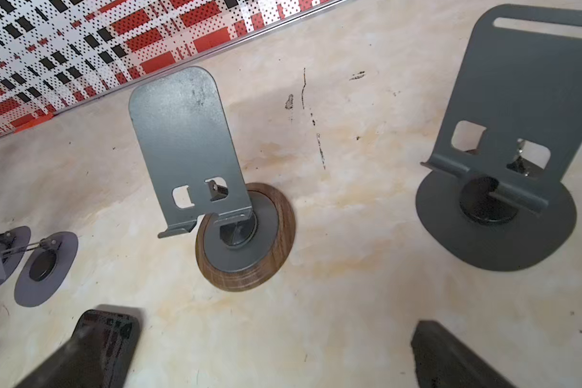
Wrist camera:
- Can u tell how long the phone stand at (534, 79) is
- 0.137 metres
